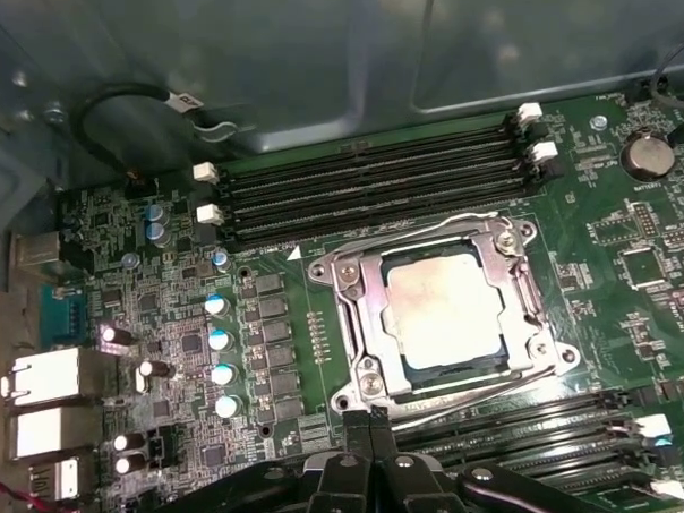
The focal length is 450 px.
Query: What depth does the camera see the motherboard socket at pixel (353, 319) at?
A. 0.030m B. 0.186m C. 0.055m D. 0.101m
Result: B
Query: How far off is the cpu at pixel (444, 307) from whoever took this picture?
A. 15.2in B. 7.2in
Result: B
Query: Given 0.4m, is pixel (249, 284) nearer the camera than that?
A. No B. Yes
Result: B
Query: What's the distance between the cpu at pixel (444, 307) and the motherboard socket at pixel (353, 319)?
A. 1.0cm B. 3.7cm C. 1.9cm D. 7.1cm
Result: B
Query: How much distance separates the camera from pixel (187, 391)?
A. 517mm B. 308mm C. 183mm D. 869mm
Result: C
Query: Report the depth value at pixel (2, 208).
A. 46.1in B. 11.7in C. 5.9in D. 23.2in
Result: C
